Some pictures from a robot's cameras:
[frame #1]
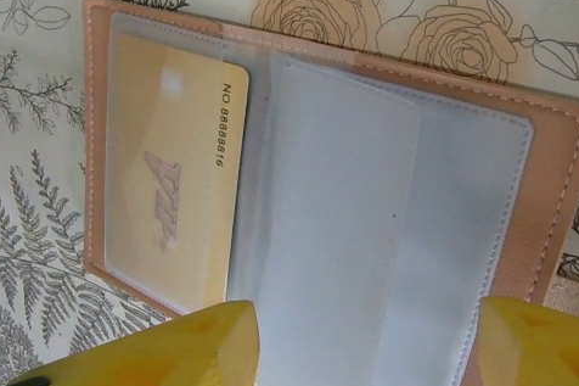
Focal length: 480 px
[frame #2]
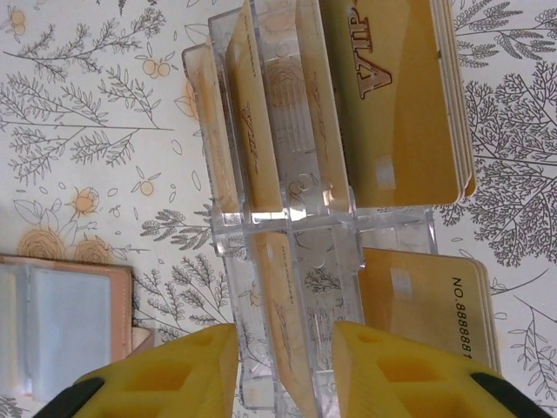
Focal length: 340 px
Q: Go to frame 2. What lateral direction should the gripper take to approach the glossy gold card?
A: right
